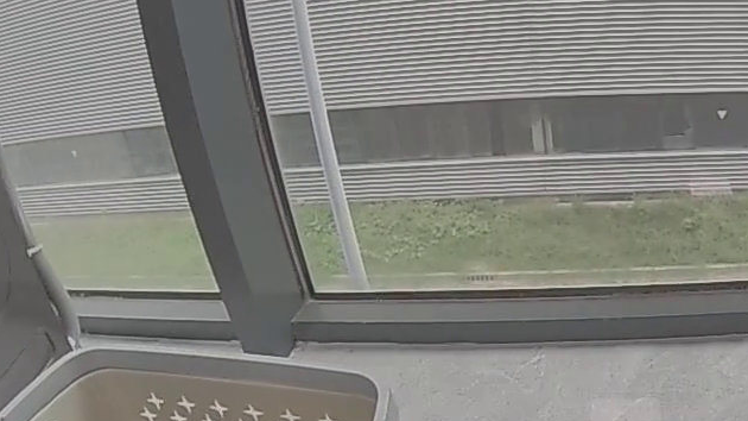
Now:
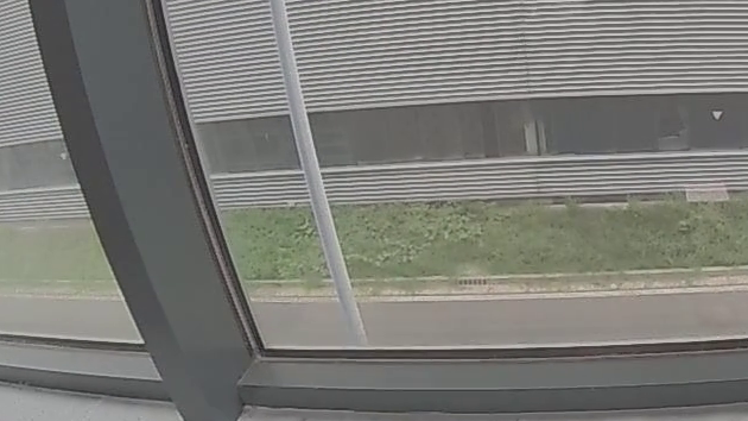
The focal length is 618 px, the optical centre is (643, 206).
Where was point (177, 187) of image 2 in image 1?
[249, 151]
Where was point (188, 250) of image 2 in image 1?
[256, 202]
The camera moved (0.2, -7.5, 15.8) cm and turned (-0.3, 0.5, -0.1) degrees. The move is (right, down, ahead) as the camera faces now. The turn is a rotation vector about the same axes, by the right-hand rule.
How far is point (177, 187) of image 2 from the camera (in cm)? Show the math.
Same point in image 1: (249, 151)
Lens distortion: too large to triangulate
Depth: about 74.2 cm
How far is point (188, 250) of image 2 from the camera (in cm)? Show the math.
Same point in image 1: (256, 202)
Lens distortion: too large to triangulate
Depth: about 76.1 cm
